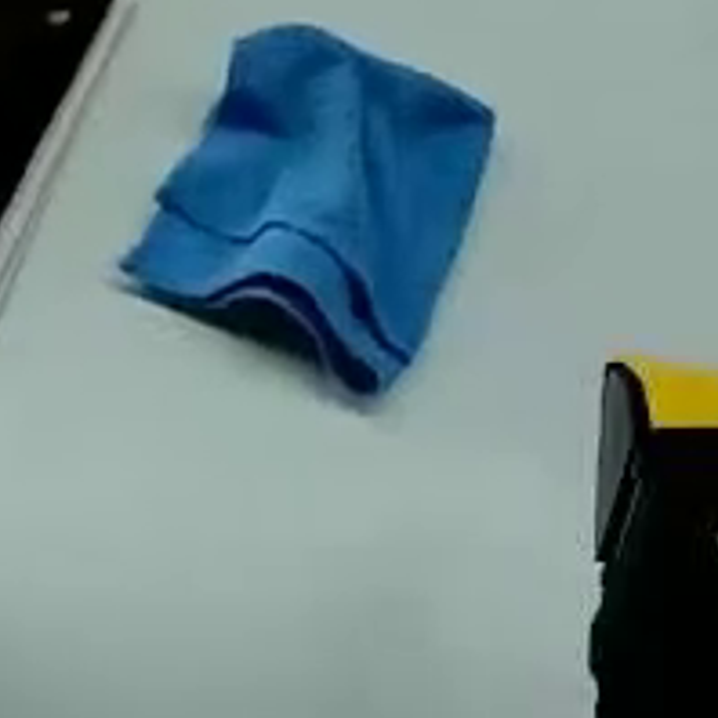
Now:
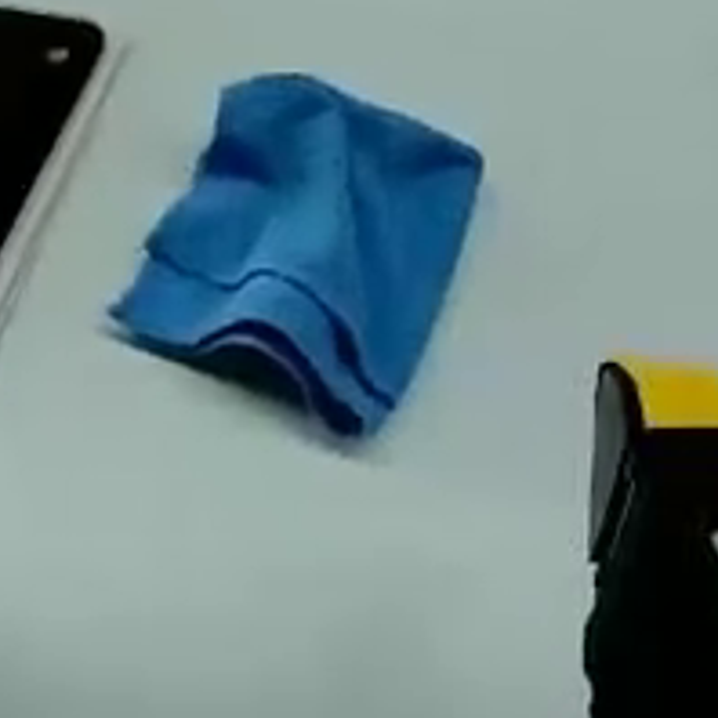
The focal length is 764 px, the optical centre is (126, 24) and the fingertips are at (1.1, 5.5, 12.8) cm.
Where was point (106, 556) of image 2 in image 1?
[116, 515]
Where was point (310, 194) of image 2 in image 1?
[323, 146]
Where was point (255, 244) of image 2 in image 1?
[268, 197]
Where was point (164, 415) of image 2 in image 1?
[173, 371]
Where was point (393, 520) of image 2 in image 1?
[403, 483]
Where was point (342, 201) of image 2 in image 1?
[356, 155]
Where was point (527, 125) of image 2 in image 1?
[535, 84]
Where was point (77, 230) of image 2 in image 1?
[86, 182]
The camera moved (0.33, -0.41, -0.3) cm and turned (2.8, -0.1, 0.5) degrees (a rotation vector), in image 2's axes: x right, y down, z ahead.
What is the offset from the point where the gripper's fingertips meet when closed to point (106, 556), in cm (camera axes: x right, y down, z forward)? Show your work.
Match in image 1: (116, 515)
Lens distortion: too large to triangulate
Estimated depth ~ 14.4 cm
Right of the camera ~ -0.5 cm
Down from the camera ~ 12.2 cm
From the fingertips = (right, down, depth) - fingertips = (-0.5, 12.2, 14.4) - (1.1, 5.5, 12.8) = (-1.6, 6.7, 1.6) cm
If I closed now, would that point be between the fingertips? no
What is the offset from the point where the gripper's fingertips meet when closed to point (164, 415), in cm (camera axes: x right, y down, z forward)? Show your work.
Match in image 1: (173, 371)
Lens distortion: large, but it mostly cancels out here
Corrected for the turn = (173, 371) rotated by (-2.8, 0.1, -0.5) degrees = (179, 417)
Parallax in x = 179 - 164 = 15 px
Pixels from centre = 179 - 126 = 53 px
Depth = (focal length * move right - pixels from centre * move ahead) / parallax = (764 * 0.33 - 53 * (-0.3)) / 15 = (252.12 - (-15.9)) / 15 = 268.02 / 15 = 17.9 cm
Right of the camera ~ 1.0 cm
Down from the camera ~ 10.1 cm
From the fingertips = (right, down, depth) - fingertips = (1.0, 10.1, 17.9) - (1.1, 5.5, 12.8) = (-0.1, 4.6, 5.1) cm
If I closed now, would that point be between the fingertips? no
